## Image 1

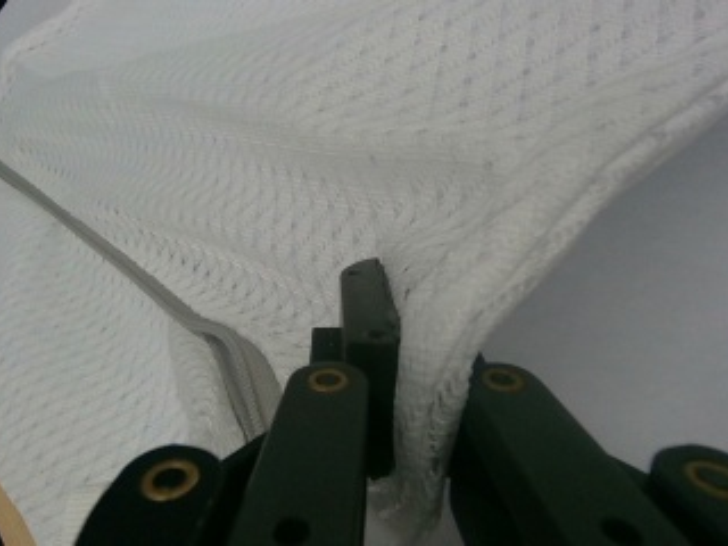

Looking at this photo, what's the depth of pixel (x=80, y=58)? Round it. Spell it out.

Eleven inches

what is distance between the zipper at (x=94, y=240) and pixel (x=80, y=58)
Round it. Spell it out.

Six inches

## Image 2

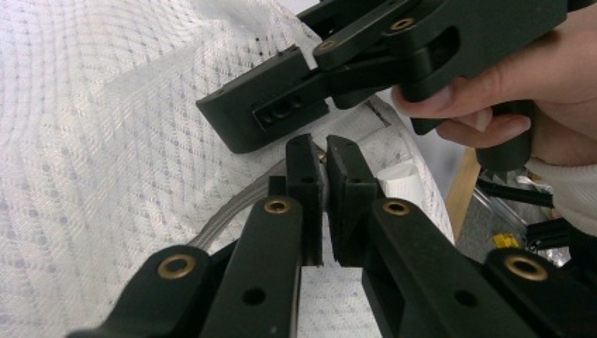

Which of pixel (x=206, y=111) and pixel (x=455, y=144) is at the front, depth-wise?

Pixel (x=206, y=111)

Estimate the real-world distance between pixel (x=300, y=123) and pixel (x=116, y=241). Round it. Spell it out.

Three inches

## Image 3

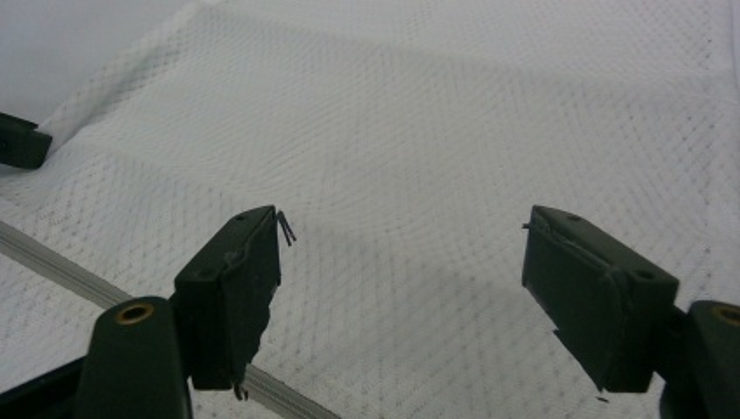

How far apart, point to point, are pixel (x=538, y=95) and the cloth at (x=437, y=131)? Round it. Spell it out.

Three inches

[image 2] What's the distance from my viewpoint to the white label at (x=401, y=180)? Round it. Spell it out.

Five inches

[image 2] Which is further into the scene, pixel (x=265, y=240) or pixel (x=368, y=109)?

Pixel (x=368, y=109)

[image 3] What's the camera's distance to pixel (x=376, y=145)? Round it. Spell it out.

Nine inches

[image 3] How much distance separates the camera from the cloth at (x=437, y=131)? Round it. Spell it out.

Nine inches

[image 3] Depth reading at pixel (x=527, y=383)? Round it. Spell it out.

Six inches

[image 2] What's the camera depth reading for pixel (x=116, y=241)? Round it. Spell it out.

Five inches

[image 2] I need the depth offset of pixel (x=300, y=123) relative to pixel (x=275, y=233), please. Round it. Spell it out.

Two inches

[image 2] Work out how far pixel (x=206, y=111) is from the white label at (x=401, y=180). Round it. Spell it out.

Three inches

